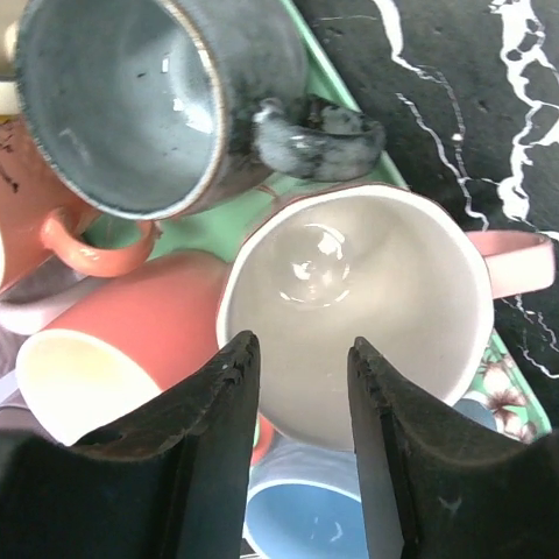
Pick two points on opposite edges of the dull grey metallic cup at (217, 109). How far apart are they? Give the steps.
Real span ≈ 11.9 cm
Endpoints: (22, 109), (349, 109)
Span in the image = 349 − 22 = 327 px
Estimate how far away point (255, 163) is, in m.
0.177
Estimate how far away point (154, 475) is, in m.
0.049
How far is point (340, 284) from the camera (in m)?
0.208
